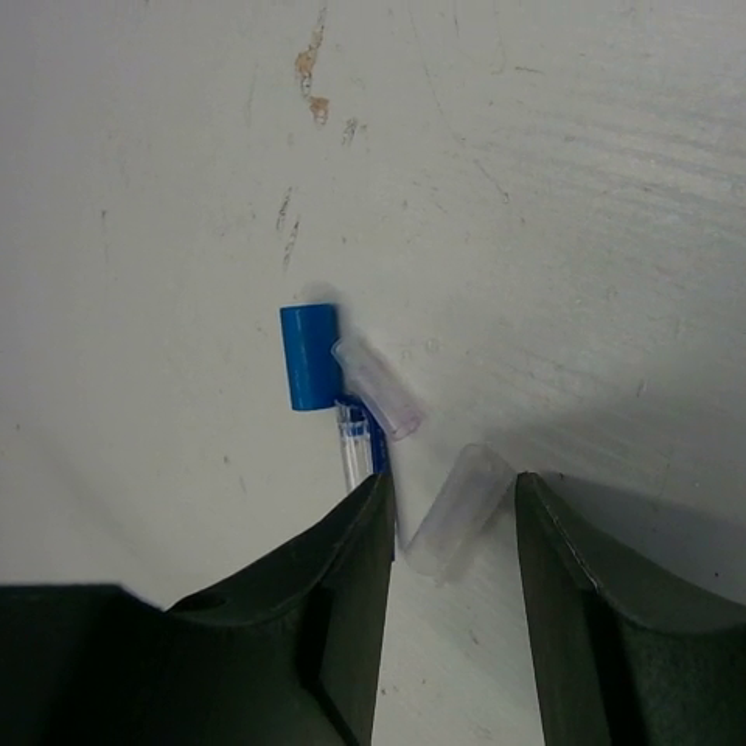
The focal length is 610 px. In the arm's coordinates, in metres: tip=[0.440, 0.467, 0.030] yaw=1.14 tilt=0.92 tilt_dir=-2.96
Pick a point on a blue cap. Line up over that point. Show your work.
Blue cap: pixel (308, 325)
Where the gripper would land: (481, 446)
Gap right in the picture ~ -0.051 m
Gap up in the picture ~ 0.030 m
Picture right, in the arm's axes = (cos(yaw), sin(yaw)) = (cos(1.14), sin(1.14)) = (0.418, 0.909)
Picture up, in the arm's axes = (-sin(yaw), cos(yaw)) = (-0.909, 0.418)
Move = gap right * picture right + gap up * picture up = -0.051 * (0.418, 0.909) + 0.030 * (-0.909, 0.418) = (-0.049, -0.034) m
Target = tip + move = (0.440, 0.467) + (-0.049, -0.034) = (0.391, 0.433) m
Length of the move = sqrt((-0.049)**2 + (-0.034)**2) = 0.060 m
Lined up to begin with (within 0.02 m)? 0.060 >= 0.02, so no
